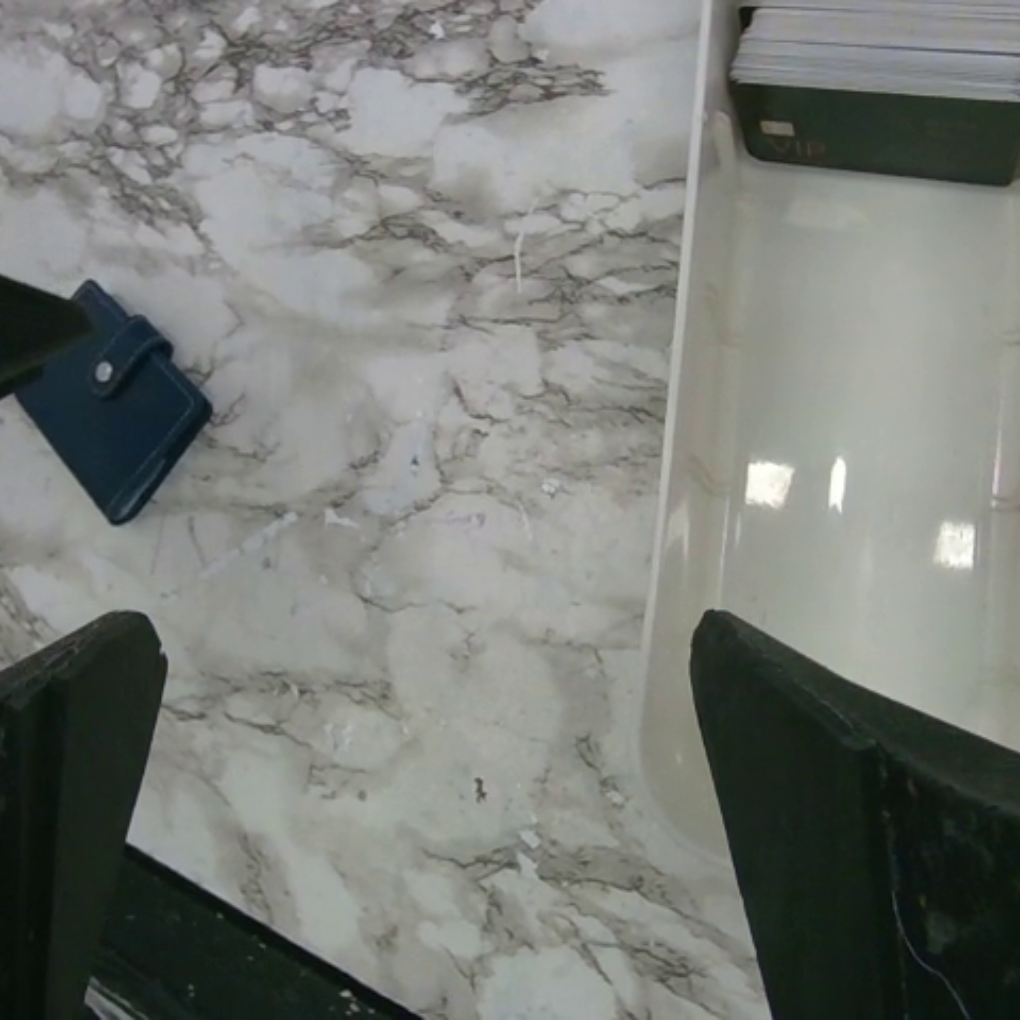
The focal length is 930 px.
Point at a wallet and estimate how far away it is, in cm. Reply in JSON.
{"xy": [120, 413], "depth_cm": 44.4}
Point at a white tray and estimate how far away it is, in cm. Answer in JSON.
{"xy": [870, 328], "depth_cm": 32.0}
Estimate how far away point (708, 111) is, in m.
0.278
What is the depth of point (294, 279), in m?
0.426
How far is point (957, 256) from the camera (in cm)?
31.0
